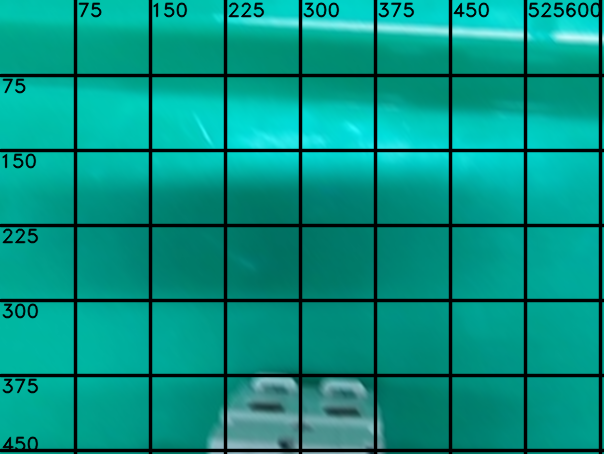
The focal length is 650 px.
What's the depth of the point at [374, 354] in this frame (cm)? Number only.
17.0

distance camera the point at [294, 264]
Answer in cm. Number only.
16.9

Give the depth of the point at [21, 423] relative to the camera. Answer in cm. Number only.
17.9

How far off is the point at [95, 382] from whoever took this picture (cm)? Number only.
17.7

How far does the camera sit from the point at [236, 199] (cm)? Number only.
16.9

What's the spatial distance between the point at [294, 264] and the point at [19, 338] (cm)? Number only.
7.8

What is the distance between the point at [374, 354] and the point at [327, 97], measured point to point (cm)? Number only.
6.8

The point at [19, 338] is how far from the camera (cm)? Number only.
17.6

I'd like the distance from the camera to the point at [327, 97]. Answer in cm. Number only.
16.0

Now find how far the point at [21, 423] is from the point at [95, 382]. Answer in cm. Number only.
2.5

